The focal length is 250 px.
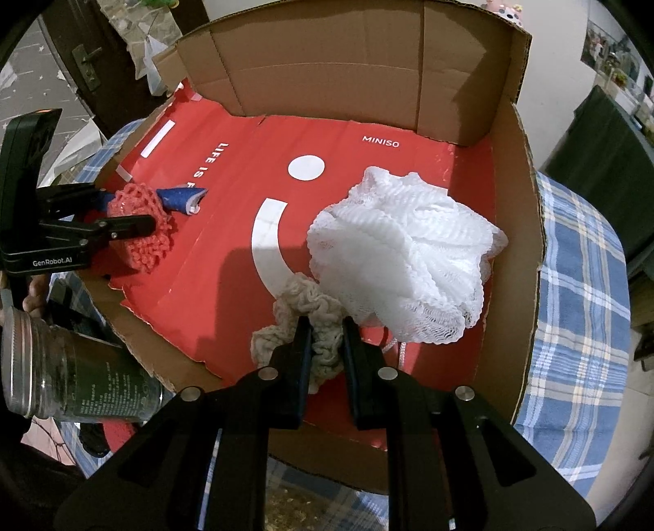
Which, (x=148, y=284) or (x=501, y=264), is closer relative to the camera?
(x=501, y=264)

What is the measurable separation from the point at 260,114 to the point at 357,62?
0.145 metres

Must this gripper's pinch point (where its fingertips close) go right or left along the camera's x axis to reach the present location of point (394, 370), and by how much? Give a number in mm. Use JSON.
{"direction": "right", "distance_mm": 22}

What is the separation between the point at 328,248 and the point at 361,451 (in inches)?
4.11

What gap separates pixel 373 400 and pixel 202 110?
34.6cm

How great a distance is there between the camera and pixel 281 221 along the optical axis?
187mm

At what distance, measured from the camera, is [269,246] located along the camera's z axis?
0.584ft

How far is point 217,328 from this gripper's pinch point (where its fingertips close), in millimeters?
79

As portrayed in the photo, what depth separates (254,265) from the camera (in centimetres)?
17.3

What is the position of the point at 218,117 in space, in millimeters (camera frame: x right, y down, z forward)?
(-136, -185, 266)

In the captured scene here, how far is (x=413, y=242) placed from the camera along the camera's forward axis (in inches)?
3.48

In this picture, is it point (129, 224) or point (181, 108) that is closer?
point (129, 224)

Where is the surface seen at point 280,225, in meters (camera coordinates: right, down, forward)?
(-0.033, -0.026, 0.185)

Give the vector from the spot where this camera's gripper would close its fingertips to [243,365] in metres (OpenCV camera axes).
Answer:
(-0.052, 0.029, 0.013)

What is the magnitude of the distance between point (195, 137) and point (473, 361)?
340 mm

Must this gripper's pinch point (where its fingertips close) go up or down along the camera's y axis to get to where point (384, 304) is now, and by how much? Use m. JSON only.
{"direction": "up", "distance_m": 0.021}

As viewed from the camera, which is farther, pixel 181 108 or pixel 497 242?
pixel 181 108

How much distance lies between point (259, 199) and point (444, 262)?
15.9cm

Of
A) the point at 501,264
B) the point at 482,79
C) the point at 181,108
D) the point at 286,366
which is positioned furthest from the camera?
the point at 181,108

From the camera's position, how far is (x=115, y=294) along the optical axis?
0.160 metres

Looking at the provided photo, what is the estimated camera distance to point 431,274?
0.087m

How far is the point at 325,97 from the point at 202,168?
0.150 m

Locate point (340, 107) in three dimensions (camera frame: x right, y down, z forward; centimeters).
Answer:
(1.5, -15.5, 22.1)

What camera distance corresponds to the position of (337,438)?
10.9 cm

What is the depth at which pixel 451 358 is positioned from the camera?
4.75 inches

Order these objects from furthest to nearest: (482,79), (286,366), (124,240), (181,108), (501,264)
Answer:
(181,108) > (124,240) > (482,79) > (501,264) > (286,366)

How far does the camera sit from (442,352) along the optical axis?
0.126 m
